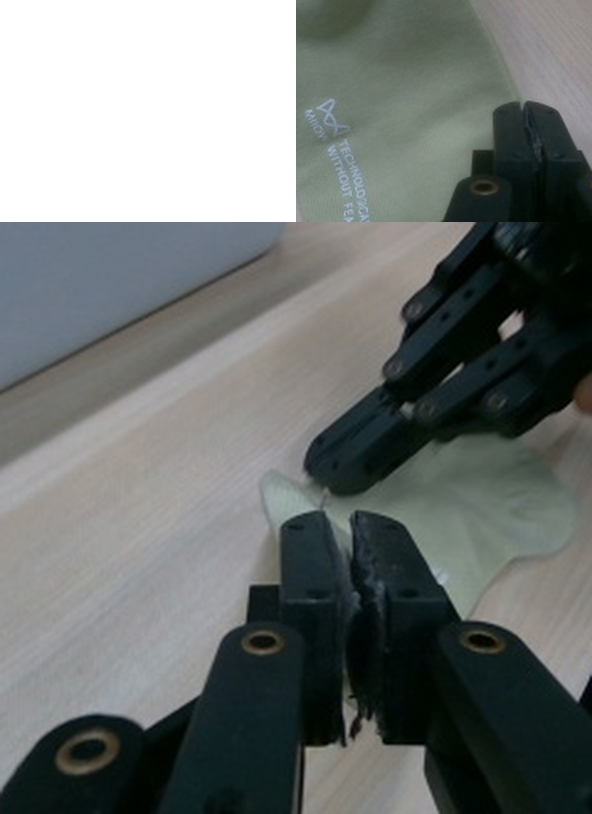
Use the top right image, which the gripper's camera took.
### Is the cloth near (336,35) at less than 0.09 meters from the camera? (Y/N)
N

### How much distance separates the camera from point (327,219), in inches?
4.0 inches

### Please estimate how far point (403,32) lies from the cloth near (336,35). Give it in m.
0.025 meters

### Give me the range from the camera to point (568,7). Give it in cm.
13.7 centimeters

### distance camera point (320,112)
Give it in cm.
11.9 centimeters

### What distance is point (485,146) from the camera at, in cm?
9.9 centimeters

